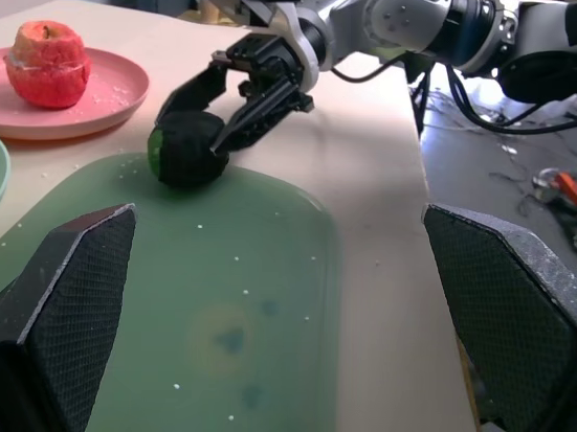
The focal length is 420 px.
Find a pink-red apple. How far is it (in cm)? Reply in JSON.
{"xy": [47, 63], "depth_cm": 35.8}
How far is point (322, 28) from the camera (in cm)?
33.2
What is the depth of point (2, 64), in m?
0.428
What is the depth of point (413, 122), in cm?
46.5
